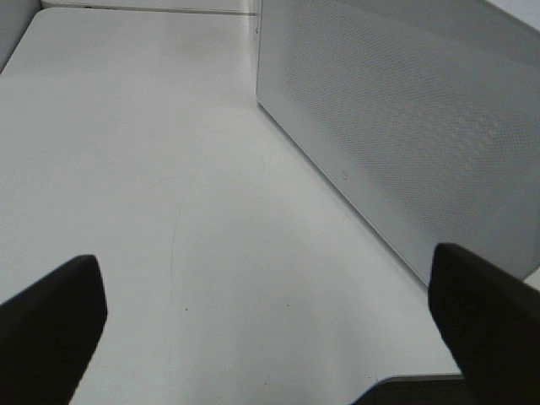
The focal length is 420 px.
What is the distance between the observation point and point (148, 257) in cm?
39.8

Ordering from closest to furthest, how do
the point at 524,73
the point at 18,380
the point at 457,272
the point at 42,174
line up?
1. the point at 18,380
2. the point at 457,272
3. the point at 524,73
4. the point at 42,174

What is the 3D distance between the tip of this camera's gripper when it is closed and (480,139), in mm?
218

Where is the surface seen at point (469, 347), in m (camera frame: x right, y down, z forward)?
(0.049, 0.040, 0.103)

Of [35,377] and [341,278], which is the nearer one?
[35,377]

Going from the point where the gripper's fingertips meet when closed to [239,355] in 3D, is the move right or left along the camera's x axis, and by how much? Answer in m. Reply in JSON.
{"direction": "left", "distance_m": 0.024}

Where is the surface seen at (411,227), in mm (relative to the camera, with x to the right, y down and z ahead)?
(128, 39, 374)

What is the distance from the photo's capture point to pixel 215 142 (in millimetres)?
502

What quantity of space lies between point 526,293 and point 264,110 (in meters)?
0.475

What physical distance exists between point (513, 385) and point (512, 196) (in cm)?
21.5

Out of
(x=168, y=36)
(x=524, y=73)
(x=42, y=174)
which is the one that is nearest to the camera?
(x=524, y=73)

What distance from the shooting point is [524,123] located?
0.246 metres

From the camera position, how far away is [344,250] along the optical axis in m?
0.416

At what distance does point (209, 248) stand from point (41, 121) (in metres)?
0.277

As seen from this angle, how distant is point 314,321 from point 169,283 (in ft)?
0.445

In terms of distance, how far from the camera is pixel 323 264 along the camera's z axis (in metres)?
0.404

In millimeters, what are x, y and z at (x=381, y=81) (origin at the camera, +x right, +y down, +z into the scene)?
(91, -82, 336)

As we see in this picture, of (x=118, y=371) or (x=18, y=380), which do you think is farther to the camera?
(x=118, y=371)

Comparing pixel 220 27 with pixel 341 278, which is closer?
pixel 341 278

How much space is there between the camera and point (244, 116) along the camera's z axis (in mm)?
536

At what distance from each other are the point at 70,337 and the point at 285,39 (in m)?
0.389

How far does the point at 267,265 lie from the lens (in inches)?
15.76

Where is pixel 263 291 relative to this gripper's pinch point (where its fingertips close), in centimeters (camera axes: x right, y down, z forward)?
(-0.4, 6.7, 26.2)

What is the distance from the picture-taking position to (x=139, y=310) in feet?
1.200

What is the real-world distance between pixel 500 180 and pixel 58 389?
27.1 cm

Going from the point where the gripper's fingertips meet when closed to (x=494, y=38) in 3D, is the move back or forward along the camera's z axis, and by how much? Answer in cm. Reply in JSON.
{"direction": "forward", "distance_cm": 12.2}

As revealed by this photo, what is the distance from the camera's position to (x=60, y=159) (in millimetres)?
471
